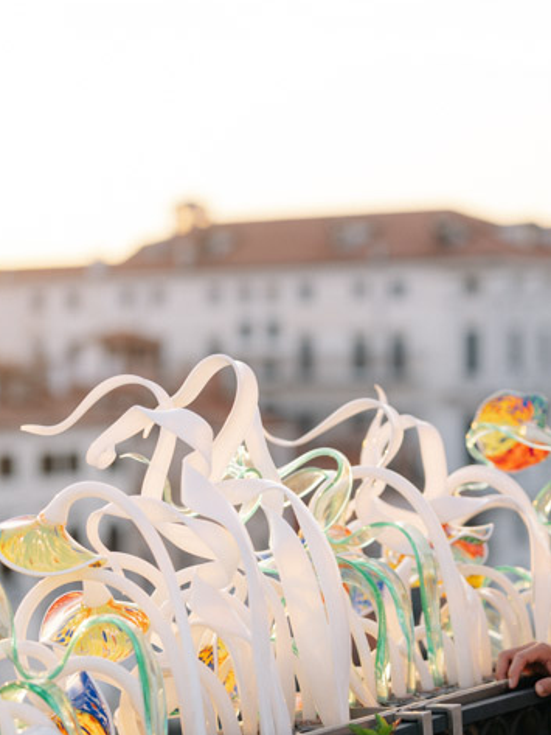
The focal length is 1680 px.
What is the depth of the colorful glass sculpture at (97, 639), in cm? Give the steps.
Edges: (45, 612), (146, 632)
Real span ~ 11.0 cm
Apparent span = sqrt((146 - 45)**2 + (632 - 612)**2) = 103 px
Distance from the camera = focal length * real span / apparent span = 1680 * 11.0 / 103 = 179.4 cm
